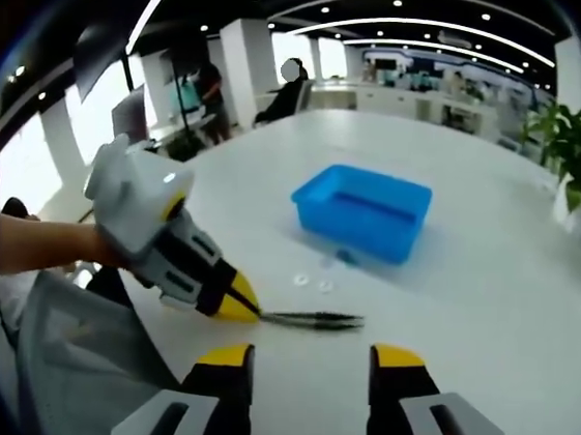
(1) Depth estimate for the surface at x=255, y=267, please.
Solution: Somewhere near 27.4 centimetres.
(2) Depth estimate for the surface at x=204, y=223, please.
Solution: Somewhere near 37.8 centimetres.
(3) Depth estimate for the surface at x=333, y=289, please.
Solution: Somewhere near 23.0 centimetres.
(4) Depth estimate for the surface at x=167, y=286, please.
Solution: Somewhere near 15.3 centimetres.
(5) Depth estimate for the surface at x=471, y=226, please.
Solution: Somewhere near 26.5 centimetres.
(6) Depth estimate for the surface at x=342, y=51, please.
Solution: Somewhere near 463.2 centimetres.
